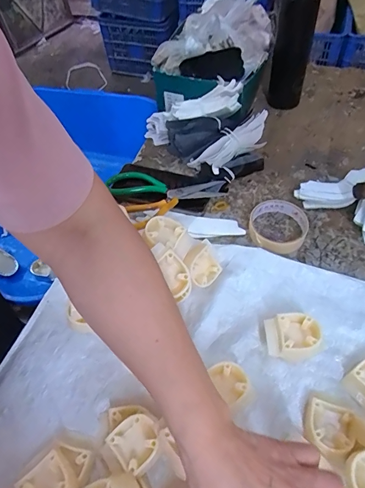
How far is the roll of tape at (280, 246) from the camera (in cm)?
53.1
